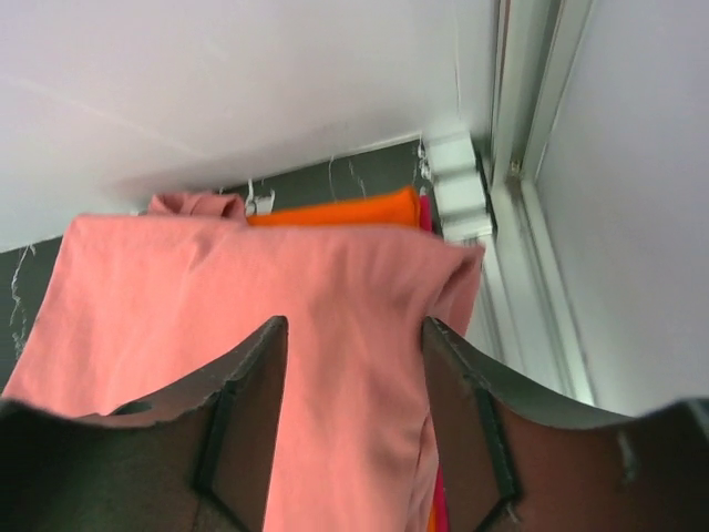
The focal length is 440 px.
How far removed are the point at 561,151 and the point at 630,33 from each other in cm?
9.5

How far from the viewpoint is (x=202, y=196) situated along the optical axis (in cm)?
27.3

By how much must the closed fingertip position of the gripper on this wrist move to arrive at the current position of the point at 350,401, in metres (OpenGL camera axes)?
(-0.002, -0.034, -0.026)

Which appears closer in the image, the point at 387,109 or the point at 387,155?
the point at 387,109

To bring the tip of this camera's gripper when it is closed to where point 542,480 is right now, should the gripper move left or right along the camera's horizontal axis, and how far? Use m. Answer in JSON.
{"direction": "right", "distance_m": 0.026}

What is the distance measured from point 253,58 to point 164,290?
0.119m

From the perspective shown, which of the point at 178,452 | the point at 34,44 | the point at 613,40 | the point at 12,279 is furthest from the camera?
the point at 12,279

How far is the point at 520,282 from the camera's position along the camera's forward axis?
0.281 m

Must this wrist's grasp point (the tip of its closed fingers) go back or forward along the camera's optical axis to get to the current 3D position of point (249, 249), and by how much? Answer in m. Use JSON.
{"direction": "forward", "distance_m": 0.051}

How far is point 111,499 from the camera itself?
5.0 centimetres

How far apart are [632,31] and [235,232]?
0.171 m

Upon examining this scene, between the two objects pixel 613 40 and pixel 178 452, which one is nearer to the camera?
pixel 178 452

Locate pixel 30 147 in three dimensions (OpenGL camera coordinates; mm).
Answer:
(-177, 66, -230)

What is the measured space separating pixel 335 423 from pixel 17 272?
1.078 feet

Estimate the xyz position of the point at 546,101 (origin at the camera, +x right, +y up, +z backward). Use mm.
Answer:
(87, 79, -200)

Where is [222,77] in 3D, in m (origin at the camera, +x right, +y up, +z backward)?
(-0.064, 0.090, -0.200)

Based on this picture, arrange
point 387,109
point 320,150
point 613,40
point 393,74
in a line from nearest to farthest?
1. point 613,40
2. point 393,74
3. point 387,109
4. point 320,150

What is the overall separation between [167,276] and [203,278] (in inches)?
1.03

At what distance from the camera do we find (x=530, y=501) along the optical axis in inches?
2.45

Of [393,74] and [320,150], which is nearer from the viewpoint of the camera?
[393,74]

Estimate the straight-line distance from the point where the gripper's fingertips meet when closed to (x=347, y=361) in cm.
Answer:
3.4

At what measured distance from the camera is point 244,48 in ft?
0.605

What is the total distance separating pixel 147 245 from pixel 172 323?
48 mm

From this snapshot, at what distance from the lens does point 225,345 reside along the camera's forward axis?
0.193 meters

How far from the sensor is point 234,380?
0.091 m

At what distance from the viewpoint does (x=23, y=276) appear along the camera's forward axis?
1.144ft

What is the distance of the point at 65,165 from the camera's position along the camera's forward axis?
253 millimetres
